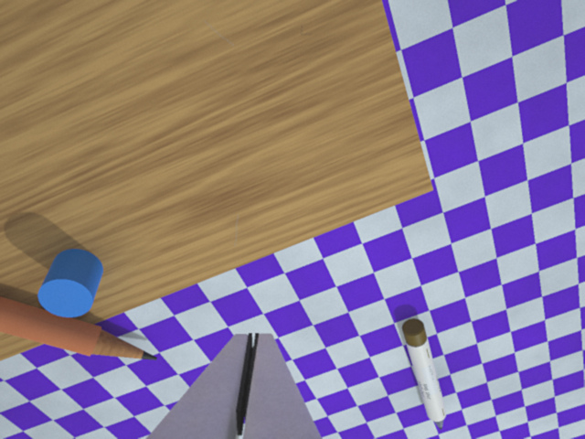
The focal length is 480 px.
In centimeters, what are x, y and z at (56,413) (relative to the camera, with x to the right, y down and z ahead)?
(-16.2, 13.3, 32.8)

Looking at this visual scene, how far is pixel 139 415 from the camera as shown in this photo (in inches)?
13.34

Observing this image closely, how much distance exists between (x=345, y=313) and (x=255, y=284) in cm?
6.4

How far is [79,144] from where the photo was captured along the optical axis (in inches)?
8.82

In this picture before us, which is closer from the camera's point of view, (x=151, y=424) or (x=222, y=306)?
(x=222, y=306)

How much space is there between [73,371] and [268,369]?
10.27 inches

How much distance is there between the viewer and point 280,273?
281 millimetres

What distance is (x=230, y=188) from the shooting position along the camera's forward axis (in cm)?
24.6

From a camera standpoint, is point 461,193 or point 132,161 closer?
point 132,161

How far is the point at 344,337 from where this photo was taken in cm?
31.7

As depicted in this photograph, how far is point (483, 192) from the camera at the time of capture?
0.870 ft

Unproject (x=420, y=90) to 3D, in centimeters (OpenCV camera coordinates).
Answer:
(6.1, -6.2, 22.8)

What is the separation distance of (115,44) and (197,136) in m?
0.05

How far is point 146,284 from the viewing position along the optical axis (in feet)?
0.90

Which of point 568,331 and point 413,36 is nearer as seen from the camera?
point 413,36

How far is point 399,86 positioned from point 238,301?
0.15 m

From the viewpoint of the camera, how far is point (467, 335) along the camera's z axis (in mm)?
330
